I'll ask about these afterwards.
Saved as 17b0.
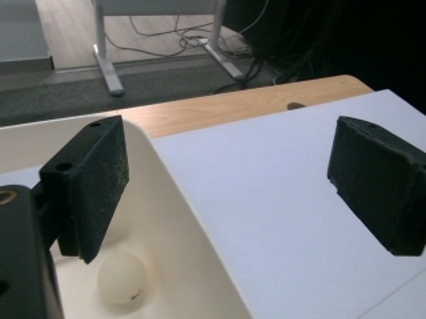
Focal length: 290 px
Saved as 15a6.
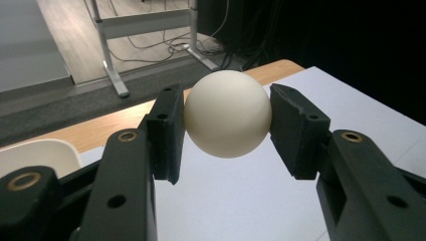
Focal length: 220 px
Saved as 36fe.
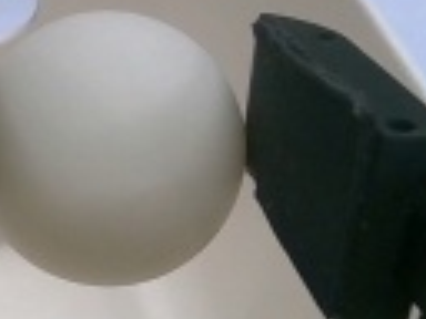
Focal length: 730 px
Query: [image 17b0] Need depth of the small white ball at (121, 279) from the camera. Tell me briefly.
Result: Estimated at 25.8 centimetres.
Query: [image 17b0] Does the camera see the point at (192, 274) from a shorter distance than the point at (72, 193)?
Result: No
